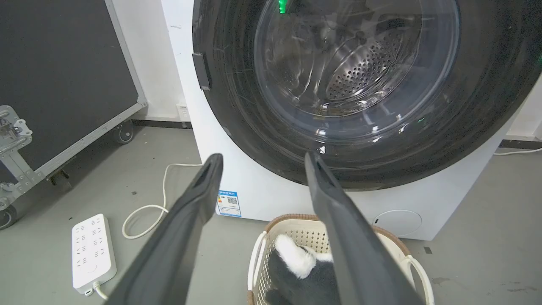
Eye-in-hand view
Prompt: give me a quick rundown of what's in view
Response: A white front-loading washing machine with a big round dark-rimmed door fills most of the view, with a basket holding black and white soft items in front of it. On the left there's a dark panel on a wheeled metal frame and a white power strip on the grey floor. Two dark gripper fingers reach in from the bottom.

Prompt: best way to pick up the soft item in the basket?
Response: Pinch a fold from above, lift slowly.

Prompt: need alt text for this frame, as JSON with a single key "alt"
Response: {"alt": "Gripper fingers over a laundry basket in front of a white front-loading washing machine"}

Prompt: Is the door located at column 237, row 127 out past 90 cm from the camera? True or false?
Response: false

